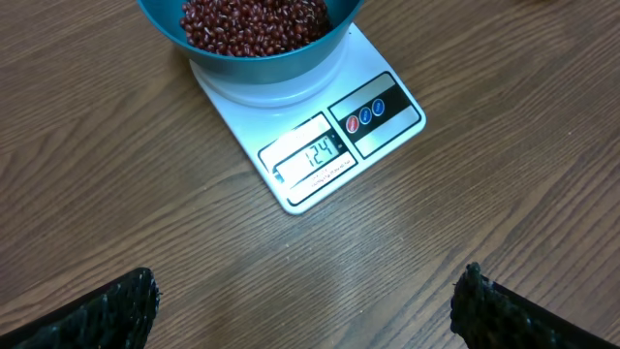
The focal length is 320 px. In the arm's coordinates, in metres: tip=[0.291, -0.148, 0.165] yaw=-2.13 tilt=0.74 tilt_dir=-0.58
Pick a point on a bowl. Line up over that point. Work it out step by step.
Bowl: at (276, 68)
Going straight down, the gripper lands at: (305, 273)
Error right in the image ≈ -0.022 m
Error up in the image ≈ 0.135 m
Image right, in the arm's axes = (cos(yaw), sin(yaw)) = (cos(-2.13), sin(-2.13)) = (-0.531, -0.848)
Image up, in the arm's axes = (-sin(yaw), cos(yaw)) = (0.848, -0.531)
Move = error right * image right + error up * image up = -0.022 * (-0.531, -0.848) + 0.135 * (0.848, -0.531) = (0.126, -0.053) m
New position = tip + move = (0.291, -0.148) + (0.126, -0.053) = (0.417, -0.201) m
Length of the move = sqrt(0.126^2 + (-0.053)^2) = 0.137 m
Lined up to begin with (within 0.02 m)? 0.137 >= 0.02, so no
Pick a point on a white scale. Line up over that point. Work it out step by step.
White scale: at (317, 124)
Going straight down, the gripper lands at: (305, 273)
Error right in the image ≈ 0.008 m
Error up in the image ≈ 0.123 m
Image right, in the arm's axes = (cos(yaw), sin(yaw)) = (cos(-2.13), sin(-2.13)) = (-0.531, -0.848)
Image up, in the arm's axes = (-sin(yaw), cos(yaw)) = (0.848, -0.531)
Move = error right * image right + error up * image up = 0.008 * (-0.531, -0.848) + 0.123 * (0.848, -0.531) = (0.100, -0.072) m
New position = tip + move = (0.291, -0.148) + (0.100, -0.072) = (0.391, -0.220) m
Length of the move = sqrt(0.100^2 + (-0.072)^2) = 0.123 m
Lined up to begin with (within 0.02 m)? 0.123 >= 0.02, so no
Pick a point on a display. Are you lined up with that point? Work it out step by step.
Display: at (317, 154)
Going straight down, the gripper lands at: (305, 273)
Error right in the image ≈ 0.009 m
Error up in the image ≈ 0.097 m
Image right, in the arm's axes = (cos(yaw), sin(yaw)) = (cos(-2.13), sin(-2.13)) = (-0.531, -0.848)
Image up, in the arm's axes = (-sin(yaw), cos(yaw)) = (0.848, -0.531)
Move = error right * image right + error up * image up = 0.009 * (-0.531, -0.848) + 0.097 * (0.848, -0.531) = (0.077, -0.059) m
New position = tip + move = (0.291, -0.148) + (0.077, -0.059) = (0.368, -0.207) m
Length of the move = sqrt(0.077^2 + (-0.059)^2) = 0.097 m
Lined up (within 0.02 m)? 0.097 >= 0.02, so no
